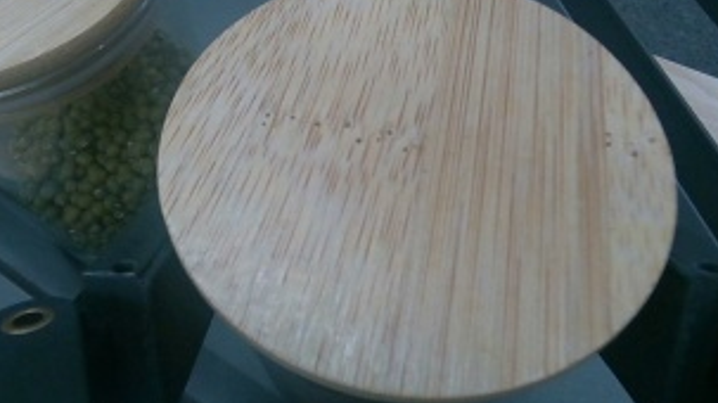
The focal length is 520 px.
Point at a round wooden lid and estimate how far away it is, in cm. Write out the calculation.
Pixel: (418, 167)
Edge pixels: (159, 187), (674, 187)
Span in pixels = 674 − 159 = 515 px
Real span ≈ 5.8 cm
Depth = focal length × real span / span in pixels = 520 × 5.8 / 515 = 5.9 cm
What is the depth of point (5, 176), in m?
0.111
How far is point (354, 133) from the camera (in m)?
0.061
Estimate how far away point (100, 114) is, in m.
0.100
